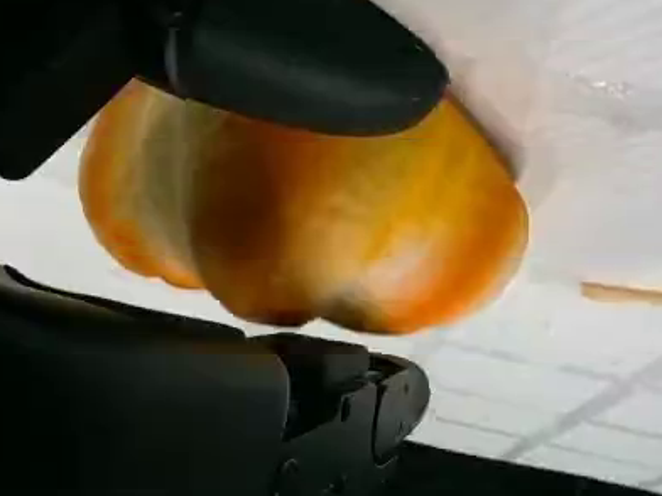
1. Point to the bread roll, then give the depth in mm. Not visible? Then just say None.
(318, 216), 117 millimeters
